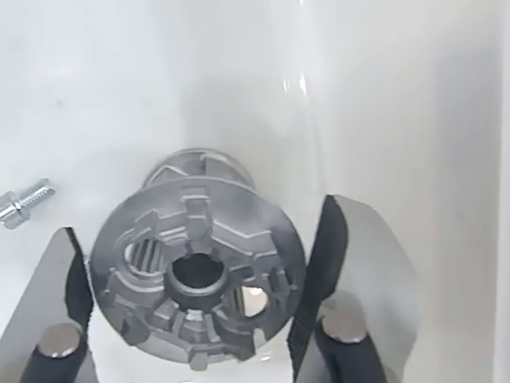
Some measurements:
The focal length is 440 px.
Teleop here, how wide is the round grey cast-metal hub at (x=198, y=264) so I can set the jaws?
I'd put it at 53 mm.
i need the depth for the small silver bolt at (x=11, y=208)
170 mm from the camera.
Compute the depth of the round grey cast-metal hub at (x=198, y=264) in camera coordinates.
The depth is 113 mm.
